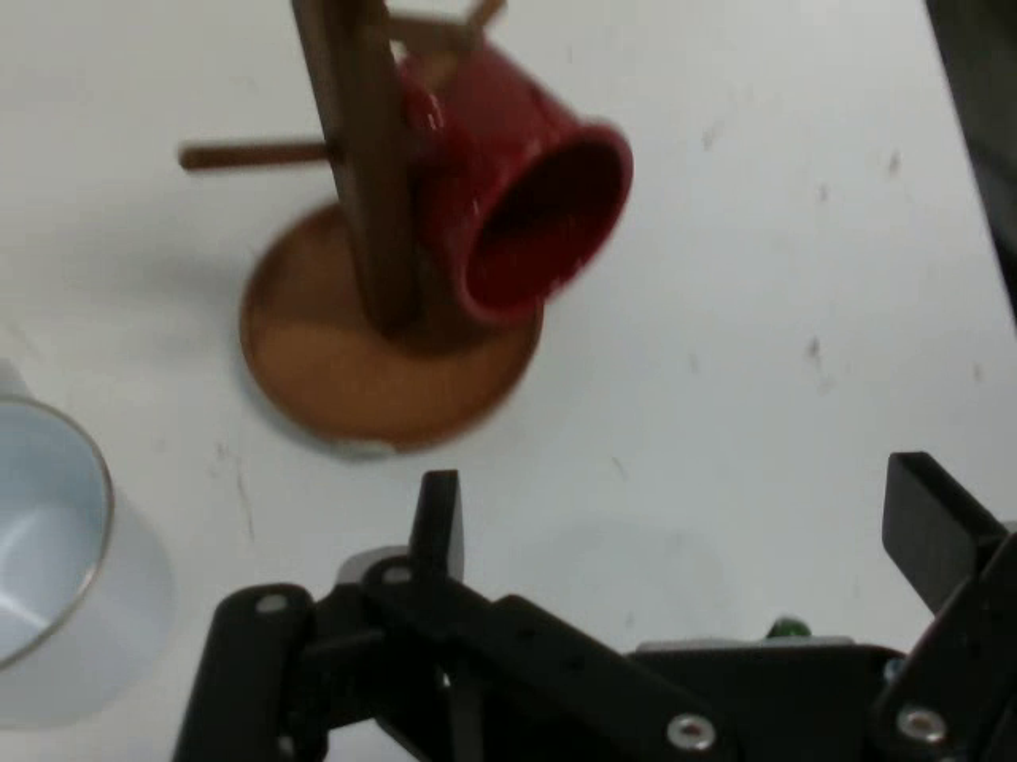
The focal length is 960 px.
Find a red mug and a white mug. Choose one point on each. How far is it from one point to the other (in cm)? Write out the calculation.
Red mug: at (545, 191), depth ≈ 45.2 cm
White mug: at (97, 627), depth ≈ 35.4 cm
Gap across the image ≈ 24.5 cm
Depth gap = 45.2 - 35.4 = 9.8 cm
Straight-line distance = sqrt(gap across the image^2 + depth gap^2) = sqrt(24.5^2 + 9.8^2) = 26.4 cm
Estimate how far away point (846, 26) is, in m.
0.589
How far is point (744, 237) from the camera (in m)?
0.518
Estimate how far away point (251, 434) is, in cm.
45.6
